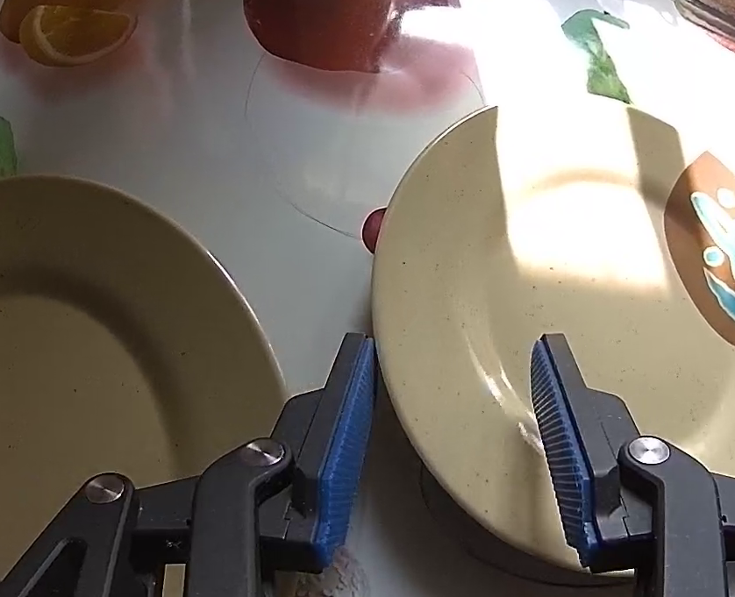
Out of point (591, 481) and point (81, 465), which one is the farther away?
Point (81, 465).
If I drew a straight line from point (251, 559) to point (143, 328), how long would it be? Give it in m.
0.078 m.
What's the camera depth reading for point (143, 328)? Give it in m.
0.126 m.
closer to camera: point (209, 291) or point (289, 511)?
Point (289, 511).
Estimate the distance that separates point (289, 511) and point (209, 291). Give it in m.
0.064 m.
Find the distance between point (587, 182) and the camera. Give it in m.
0.157 m.
